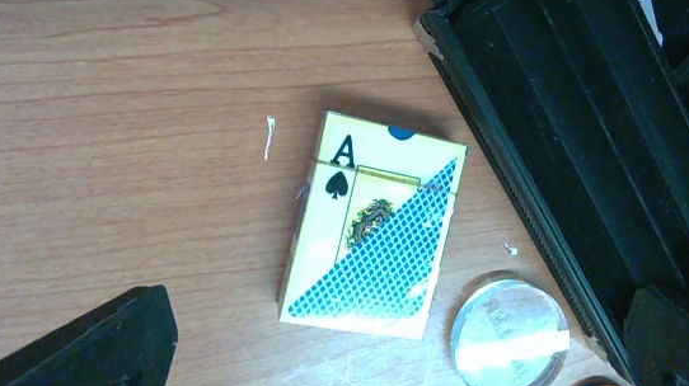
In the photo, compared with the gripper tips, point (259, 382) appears lower.
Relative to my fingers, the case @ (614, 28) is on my right.
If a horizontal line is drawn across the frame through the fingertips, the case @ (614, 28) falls above it.
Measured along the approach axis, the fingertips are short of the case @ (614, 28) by 17.4 centimetres.
